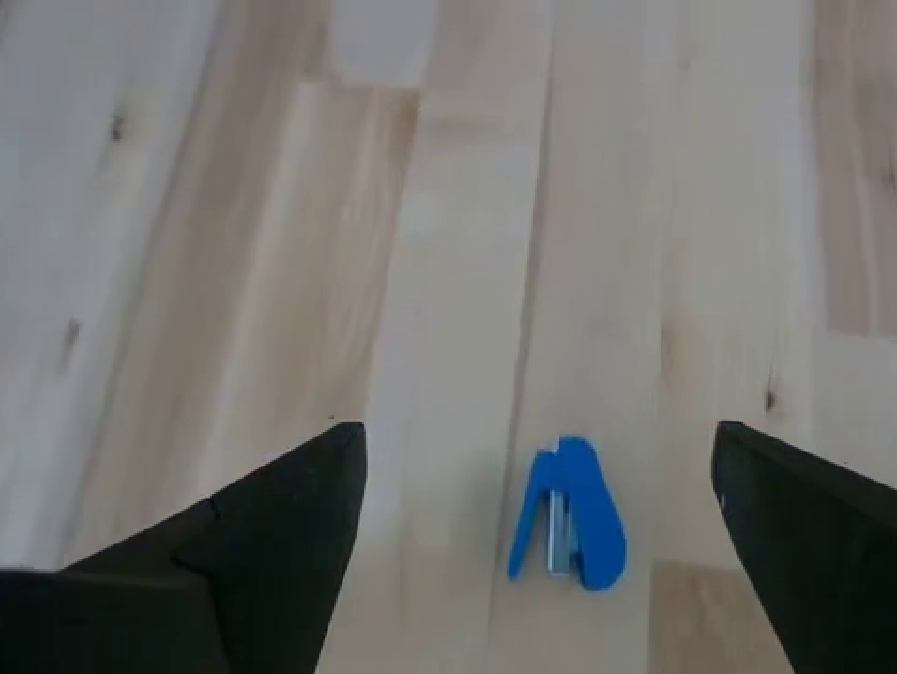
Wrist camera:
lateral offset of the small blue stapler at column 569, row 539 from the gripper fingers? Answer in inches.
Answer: 0.4 in right.
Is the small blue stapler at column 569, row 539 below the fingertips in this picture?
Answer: Yes.
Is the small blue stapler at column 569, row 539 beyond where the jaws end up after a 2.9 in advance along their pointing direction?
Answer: no
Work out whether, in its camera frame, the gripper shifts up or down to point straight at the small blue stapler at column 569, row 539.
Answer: Down.
